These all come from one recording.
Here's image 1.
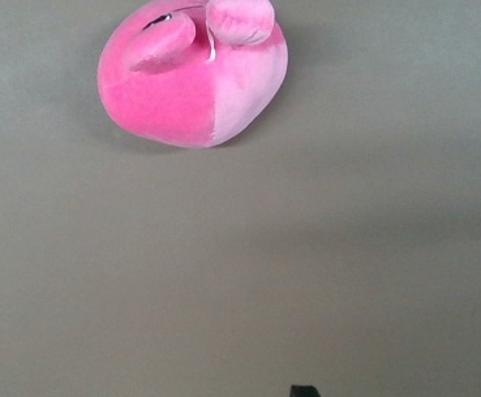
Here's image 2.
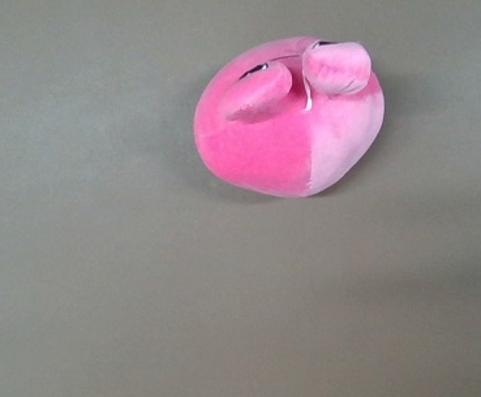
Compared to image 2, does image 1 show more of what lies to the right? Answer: yes
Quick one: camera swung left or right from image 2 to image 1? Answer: right
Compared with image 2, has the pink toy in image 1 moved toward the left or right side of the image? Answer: left
